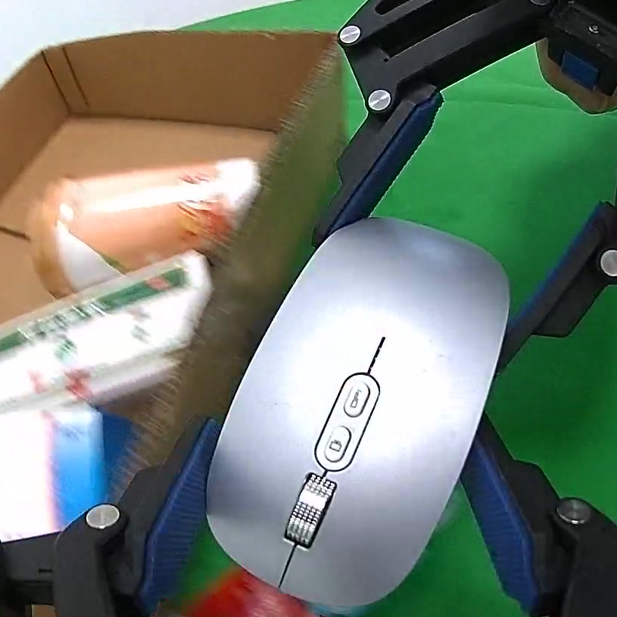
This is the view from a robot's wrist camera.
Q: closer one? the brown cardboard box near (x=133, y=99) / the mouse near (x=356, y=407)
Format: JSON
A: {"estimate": "mouse"}
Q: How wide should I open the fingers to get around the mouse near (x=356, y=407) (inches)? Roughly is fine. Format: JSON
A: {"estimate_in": 2}
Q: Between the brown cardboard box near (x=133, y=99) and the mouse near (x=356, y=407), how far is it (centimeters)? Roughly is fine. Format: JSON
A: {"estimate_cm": 43}
